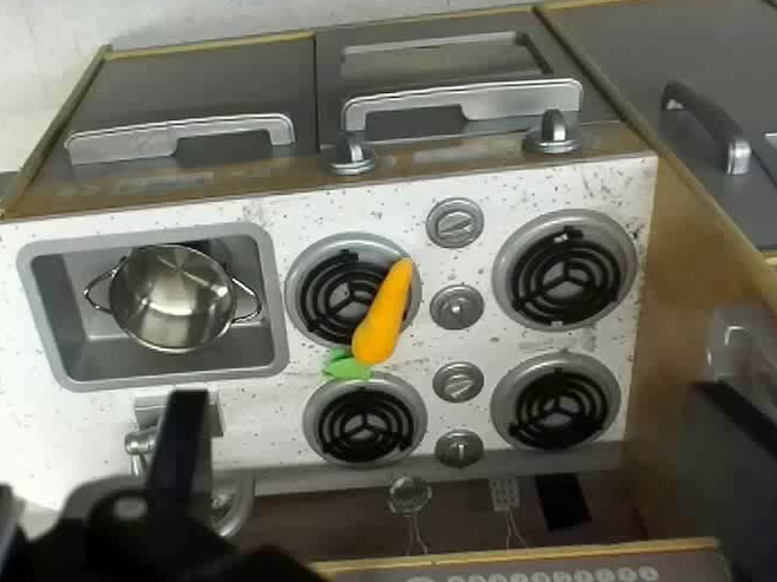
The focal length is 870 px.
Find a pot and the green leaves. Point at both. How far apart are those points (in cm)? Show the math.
Pot: at (171, 299), depth ≈ 89.3 cm
Green leaves: at (346, 366), depth ≈ 90.4 cm
Gap across the image ≈ 19.4 cm
Depth gap = 90.4 − 89.3 = 1.1 cm
Total distance = √(gap across the image² + depth gap²) = √(19.4² + 1.1²) = 19.4 cm
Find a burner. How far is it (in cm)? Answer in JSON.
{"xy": [333, 296], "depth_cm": 85.8}
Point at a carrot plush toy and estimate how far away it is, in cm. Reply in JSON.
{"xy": [382, 312], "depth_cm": 85.1}
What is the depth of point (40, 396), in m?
0.942
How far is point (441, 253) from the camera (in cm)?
83.2
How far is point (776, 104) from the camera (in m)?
0.838
